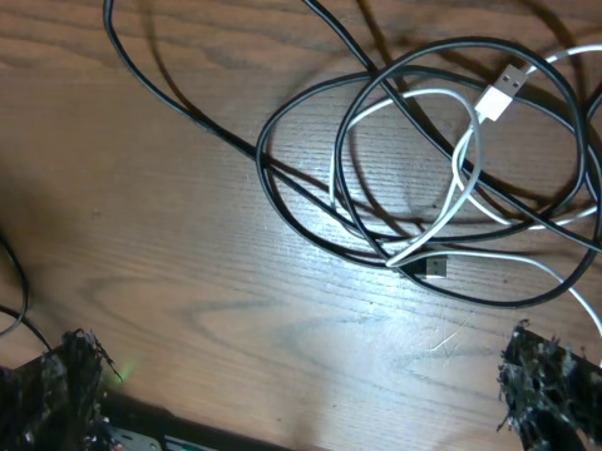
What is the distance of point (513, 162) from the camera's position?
23.3 centimetres

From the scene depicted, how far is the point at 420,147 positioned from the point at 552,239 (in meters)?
0.098

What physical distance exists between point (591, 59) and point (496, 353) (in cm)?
20.2

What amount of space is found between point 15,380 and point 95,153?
0.914 ft

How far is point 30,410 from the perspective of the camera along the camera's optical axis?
0.071 metres

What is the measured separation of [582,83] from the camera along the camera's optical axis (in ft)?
0.675

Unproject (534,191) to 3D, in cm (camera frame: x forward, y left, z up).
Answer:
(23.7, -13.5, 2.0)

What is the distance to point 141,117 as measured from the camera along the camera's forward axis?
11.24 inches

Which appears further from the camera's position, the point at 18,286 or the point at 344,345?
the point at 18,286

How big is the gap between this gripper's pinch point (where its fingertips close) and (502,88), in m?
0.182

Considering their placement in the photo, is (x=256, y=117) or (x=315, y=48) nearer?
(x=315, y=48)

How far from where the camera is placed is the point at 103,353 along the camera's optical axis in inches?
17.42

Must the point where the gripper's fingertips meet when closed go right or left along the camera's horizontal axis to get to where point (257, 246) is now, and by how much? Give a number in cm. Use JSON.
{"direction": "left", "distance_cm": 3.1}

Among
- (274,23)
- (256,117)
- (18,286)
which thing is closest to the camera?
(274,23)

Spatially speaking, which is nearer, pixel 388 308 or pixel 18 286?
pixel 388 308

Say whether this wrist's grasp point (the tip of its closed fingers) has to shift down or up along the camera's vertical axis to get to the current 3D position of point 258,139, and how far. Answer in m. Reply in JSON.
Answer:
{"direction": "up", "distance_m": 0.088}

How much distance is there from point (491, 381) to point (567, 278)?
0.113 m

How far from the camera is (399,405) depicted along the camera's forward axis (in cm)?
35.3

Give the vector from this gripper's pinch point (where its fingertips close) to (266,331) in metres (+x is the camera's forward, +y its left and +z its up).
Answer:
(0.260, 0.028, -0.058)

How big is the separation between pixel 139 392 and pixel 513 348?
466mm

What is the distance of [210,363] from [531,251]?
298mm

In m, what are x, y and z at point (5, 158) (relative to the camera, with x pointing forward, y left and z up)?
(0.341, 0.255, 0.058)

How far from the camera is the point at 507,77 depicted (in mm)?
204

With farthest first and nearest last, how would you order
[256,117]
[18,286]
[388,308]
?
[18,286]
[388,308]
[256,117]

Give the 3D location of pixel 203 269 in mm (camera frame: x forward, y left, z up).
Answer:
(339, 82, -37)

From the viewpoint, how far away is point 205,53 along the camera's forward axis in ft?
0.823

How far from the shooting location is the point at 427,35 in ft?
0.703
